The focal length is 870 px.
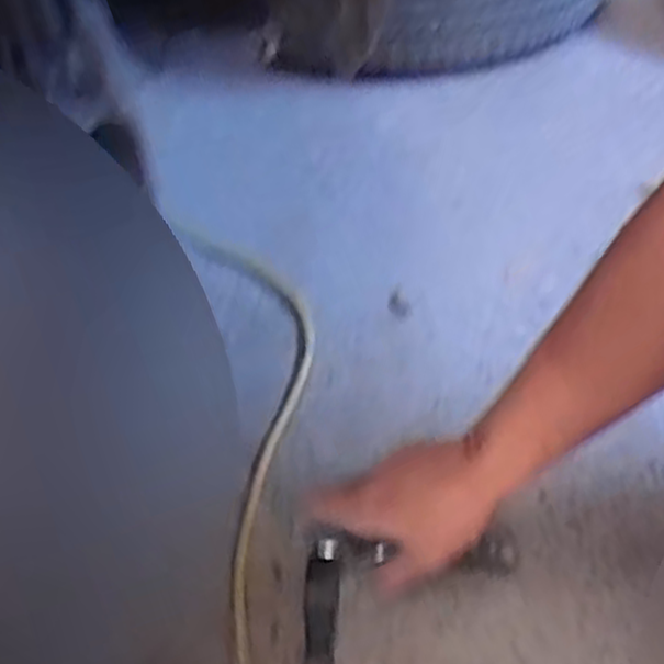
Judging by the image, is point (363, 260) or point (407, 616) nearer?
point (407, 616)

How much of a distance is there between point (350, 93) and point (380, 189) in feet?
0.64

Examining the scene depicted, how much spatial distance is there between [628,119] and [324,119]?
0.41 meters

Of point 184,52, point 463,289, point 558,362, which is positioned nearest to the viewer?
point 558,362

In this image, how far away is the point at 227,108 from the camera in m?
1.16

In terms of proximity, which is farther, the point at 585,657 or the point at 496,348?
the point at 496,348

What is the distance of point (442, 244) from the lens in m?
0.98

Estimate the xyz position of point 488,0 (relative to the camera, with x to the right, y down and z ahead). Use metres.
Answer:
(0.209, -0.440, 1.159)

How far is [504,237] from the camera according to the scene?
988mm

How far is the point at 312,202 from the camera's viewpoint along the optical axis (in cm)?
102.4

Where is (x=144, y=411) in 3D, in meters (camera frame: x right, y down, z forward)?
(-0.138, 0.058, 0.642)

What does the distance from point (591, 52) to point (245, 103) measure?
1.659ft

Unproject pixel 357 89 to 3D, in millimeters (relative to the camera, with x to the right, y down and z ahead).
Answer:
(35, -327, 1180)

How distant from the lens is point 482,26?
3.865 feet

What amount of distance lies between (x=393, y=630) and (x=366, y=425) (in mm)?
214

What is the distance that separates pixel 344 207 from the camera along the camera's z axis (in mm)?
1035

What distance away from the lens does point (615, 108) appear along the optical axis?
118.4 cm

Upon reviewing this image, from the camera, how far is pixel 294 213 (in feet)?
3.28

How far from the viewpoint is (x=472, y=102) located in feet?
3.95

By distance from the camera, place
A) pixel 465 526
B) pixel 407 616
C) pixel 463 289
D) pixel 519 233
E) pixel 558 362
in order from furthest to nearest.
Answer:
pixel 519 233 → pixel 463 289 → pixel 407 616 → pixel 465 526 → pixel 558 362

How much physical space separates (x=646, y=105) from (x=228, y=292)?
27.03 inches

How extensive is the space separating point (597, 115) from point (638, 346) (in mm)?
814

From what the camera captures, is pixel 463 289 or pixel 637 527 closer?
pixel 637 527
